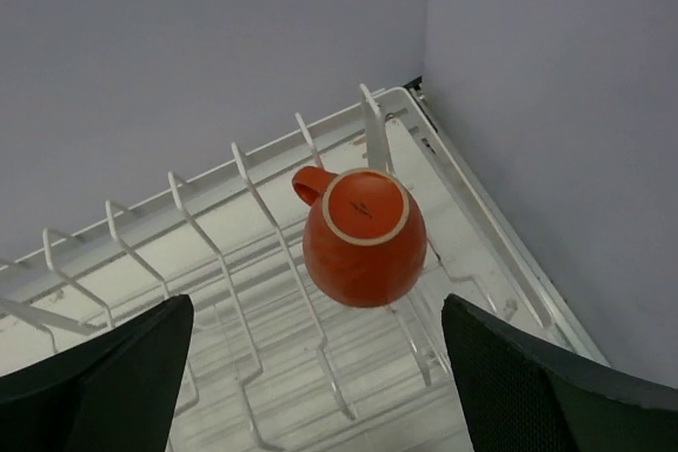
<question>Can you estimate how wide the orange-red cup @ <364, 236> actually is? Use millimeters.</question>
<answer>57 mm</answer>
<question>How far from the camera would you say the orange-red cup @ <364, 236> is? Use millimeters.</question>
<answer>197 mm</answer>
